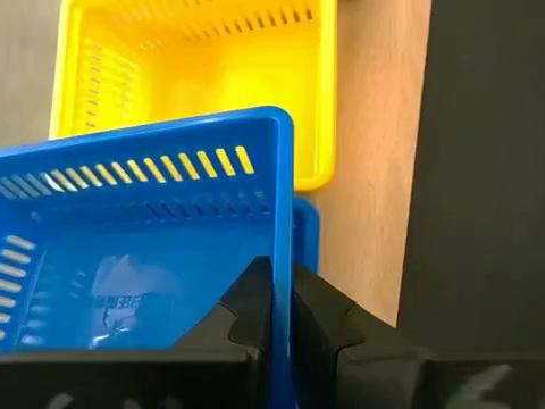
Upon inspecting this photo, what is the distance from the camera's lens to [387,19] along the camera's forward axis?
0.224 metres

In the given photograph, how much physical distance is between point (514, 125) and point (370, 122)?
7.2cm

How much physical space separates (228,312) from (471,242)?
0.579 feet

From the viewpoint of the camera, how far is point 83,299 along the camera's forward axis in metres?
0.159

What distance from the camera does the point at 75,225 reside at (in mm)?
174

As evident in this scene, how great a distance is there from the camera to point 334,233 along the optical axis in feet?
0.731

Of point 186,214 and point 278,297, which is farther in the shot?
point 186,214

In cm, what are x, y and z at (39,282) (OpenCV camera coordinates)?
(-11.3, 3.8, 16.8)

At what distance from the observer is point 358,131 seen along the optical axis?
224 mm

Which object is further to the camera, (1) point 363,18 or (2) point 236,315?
(1) point 363,18

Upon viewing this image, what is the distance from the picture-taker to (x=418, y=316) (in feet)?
0.678

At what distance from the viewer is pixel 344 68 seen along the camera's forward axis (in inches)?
9.01

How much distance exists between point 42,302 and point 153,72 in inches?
6.81

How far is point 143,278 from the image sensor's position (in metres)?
0.158

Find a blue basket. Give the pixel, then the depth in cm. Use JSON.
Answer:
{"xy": [102, 263], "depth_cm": 16.5}

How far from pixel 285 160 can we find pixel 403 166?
134 mm

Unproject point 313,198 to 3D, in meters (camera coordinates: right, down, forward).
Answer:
(0.025, -0.004, 0.227)
